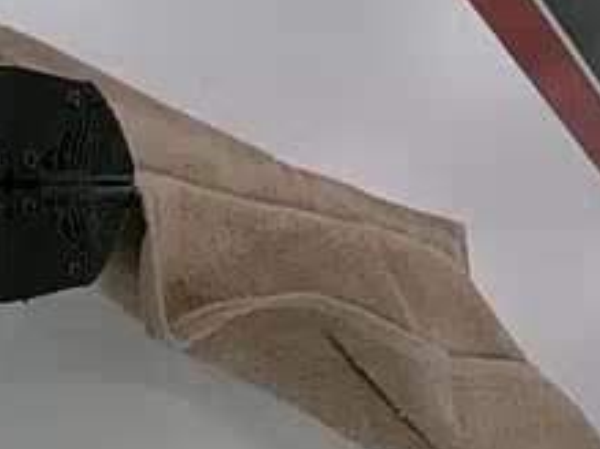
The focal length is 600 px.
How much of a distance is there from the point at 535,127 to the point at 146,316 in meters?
0.44

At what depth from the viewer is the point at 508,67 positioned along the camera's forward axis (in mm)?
564

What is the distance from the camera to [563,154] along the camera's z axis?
58.1 centimetres

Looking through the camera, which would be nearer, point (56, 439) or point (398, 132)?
point (56, 439)

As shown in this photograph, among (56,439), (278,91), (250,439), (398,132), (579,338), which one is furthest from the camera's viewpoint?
(579,338)

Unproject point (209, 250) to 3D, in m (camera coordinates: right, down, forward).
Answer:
(-0.042, 0.012, 0.281)

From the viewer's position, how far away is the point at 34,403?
0.756ft

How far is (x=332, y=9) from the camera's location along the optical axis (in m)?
0.41

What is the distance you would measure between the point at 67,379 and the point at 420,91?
32.7 centimetres

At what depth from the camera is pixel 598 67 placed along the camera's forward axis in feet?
10.34

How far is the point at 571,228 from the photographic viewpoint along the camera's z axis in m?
0.54

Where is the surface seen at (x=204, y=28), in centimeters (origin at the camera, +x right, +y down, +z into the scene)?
(-5.4, -11.1, 33.2)

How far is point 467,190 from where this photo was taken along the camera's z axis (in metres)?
0.45

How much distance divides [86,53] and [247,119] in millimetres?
91

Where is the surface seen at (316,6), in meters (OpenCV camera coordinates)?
(0.012, -0.151, 0.402)

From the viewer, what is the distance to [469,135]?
479 millimetres

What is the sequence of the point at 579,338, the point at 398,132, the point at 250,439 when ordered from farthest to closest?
the point at 579,338 > the point at 398,132 > the point at 250,439

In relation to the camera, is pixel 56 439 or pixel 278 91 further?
pixel 278 91

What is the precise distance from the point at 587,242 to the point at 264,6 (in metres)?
0.39

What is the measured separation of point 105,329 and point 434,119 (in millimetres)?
299

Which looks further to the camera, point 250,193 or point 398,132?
point 398,132

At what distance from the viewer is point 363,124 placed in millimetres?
397

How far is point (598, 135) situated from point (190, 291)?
3.03 m
